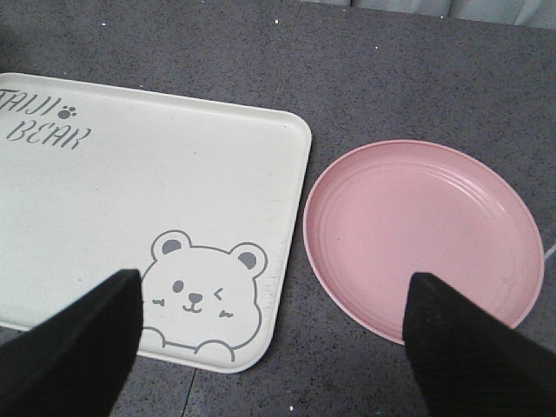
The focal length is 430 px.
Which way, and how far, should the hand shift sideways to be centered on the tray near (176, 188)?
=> 9.6 centimeters left
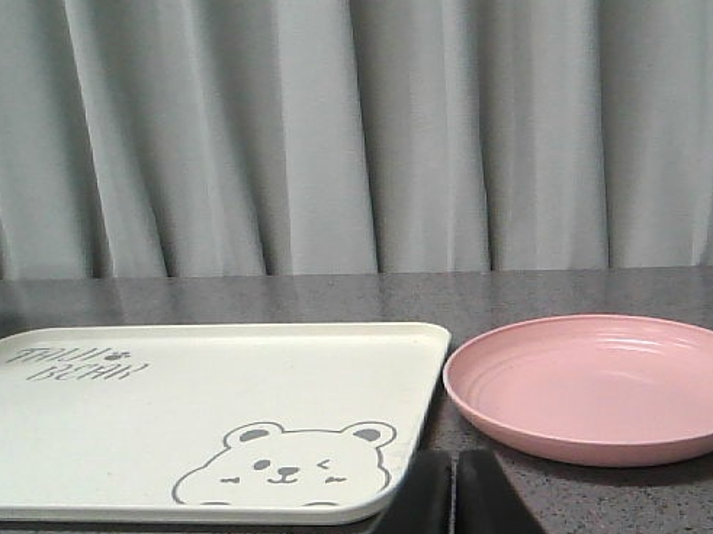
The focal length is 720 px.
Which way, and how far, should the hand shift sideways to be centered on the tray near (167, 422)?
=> 18.1 centimeters left
